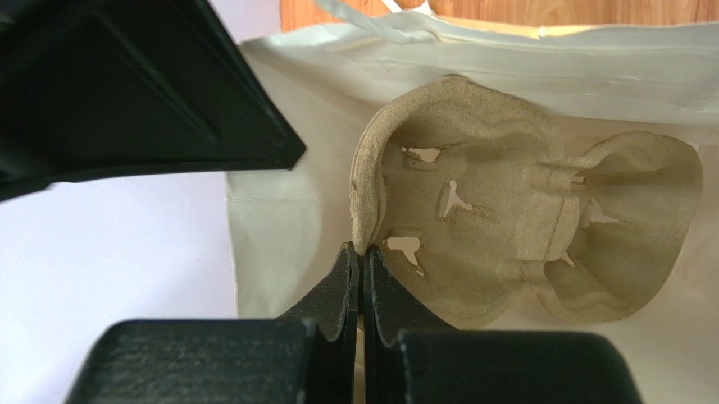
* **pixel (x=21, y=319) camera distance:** 0.503 meters
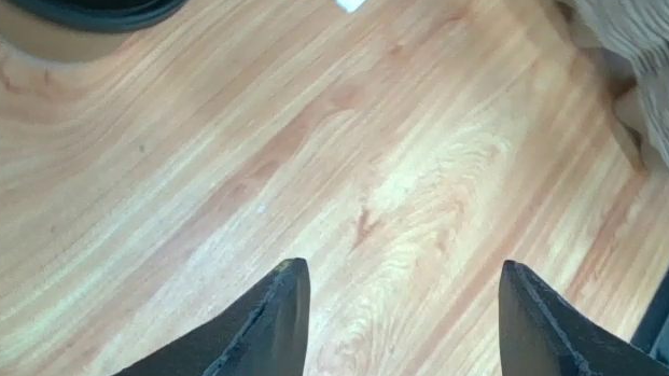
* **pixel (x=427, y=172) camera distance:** 0.417 meters
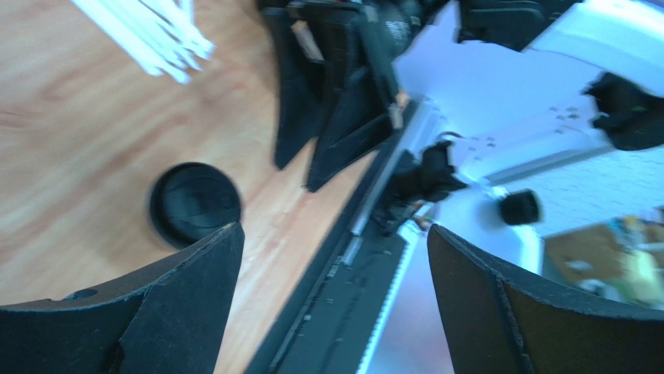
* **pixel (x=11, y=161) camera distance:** 0.314 meters
